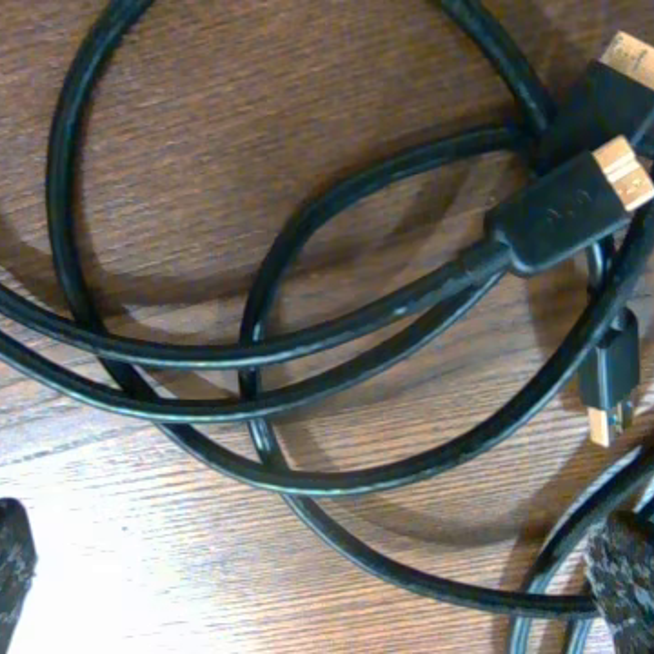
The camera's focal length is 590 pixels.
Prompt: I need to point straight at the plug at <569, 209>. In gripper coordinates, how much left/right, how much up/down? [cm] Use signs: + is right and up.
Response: [4.3, 4.5]

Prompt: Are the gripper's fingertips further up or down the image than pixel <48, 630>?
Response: up

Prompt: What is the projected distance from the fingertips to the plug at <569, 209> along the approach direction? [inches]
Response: 1.2

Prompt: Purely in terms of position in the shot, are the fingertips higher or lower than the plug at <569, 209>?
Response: lower

